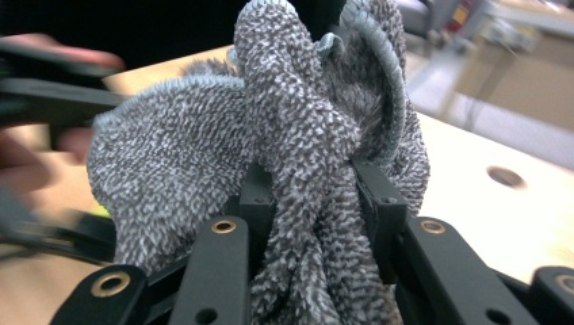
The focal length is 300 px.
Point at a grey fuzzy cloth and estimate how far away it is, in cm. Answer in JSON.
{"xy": [291, 127], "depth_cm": 8.2}
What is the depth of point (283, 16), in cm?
9.2
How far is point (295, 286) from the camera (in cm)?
7.5
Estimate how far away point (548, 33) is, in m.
1.142
